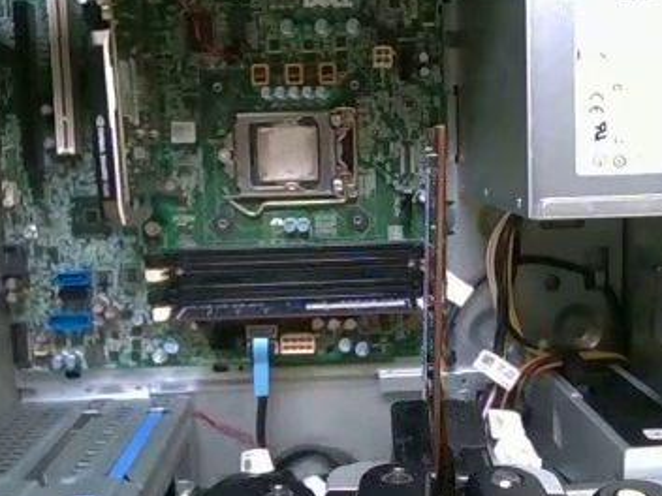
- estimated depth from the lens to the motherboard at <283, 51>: 40.7 centimeters.
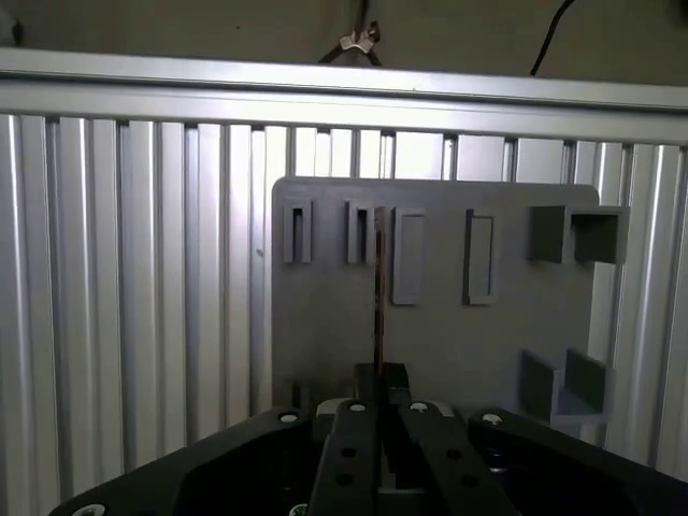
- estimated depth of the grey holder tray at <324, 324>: 26.2 centimeters.
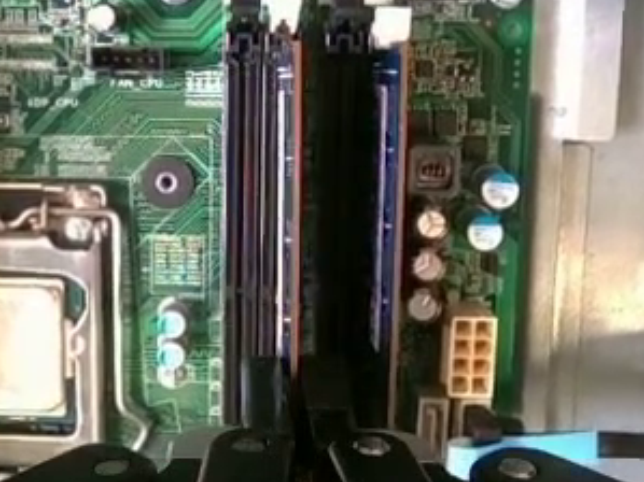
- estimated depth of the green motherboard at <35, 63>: 17.9 centimeters.
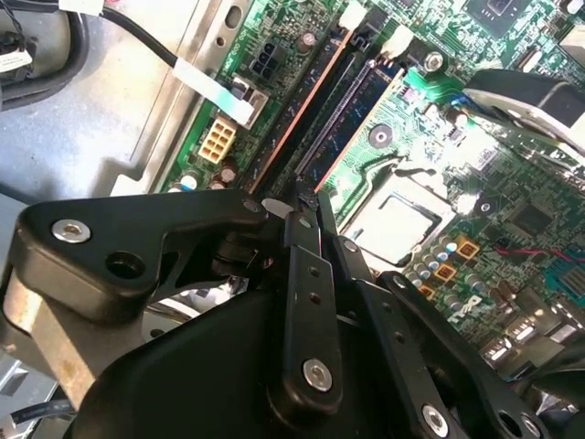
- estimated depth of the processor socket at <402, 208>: 19.2 centimeters.
